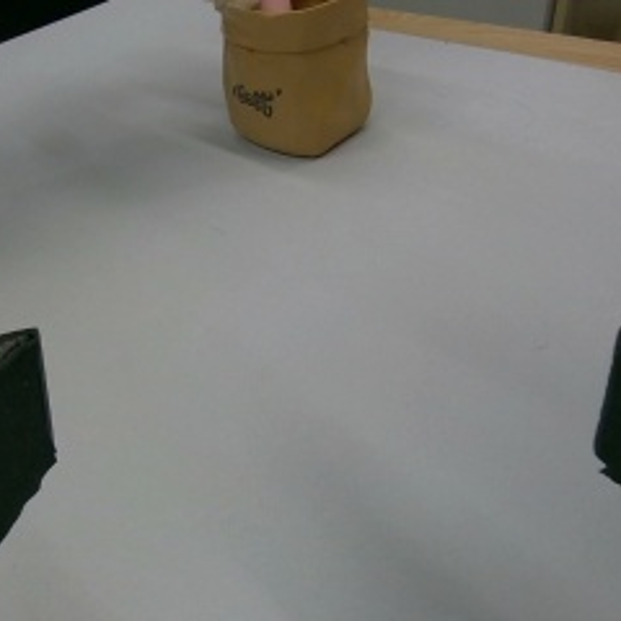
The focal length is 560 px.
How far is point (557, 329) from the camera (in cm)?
19.8
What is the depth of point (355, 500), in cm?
16.3
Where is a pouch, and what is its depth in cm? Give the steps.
Position in the image: (298, 76)
Endpoints: (223, 78), (368, 78)
Size in pixels = 368 - 223 = 145 px
Physical size ≈ 7.8 cm
Depth = focal length × physical size / size in pixels = 560 × 7.8 / 145 = 30.1 cm
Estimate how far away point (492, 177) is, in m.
0.272
